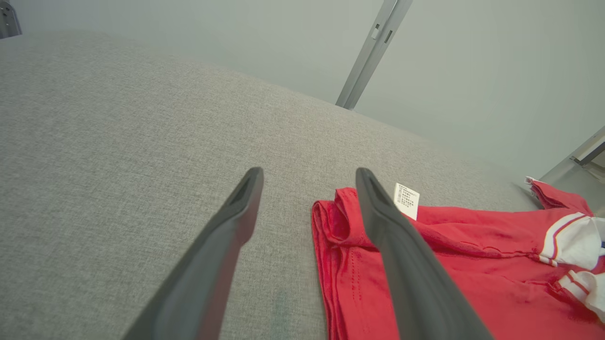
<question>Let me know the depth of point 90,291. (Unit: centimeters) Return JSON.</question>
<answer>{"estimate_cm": 12}</answer>
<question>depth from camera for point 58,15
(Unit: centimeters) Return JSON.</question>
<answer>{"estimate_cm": 51}</answer>
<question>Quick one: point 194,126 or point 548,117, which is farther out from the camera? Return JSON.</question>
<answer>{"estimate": "point 548,117"}</answer>
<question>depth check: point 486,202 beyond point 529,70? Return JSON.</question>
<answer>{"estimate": false}</answer>
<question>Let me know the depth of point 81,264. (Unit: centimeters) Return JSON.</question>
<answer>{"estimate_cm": 12}</answer>
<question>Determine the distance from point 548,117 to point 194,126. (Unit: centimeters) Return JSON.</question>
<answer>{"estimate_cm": 107}</answer>
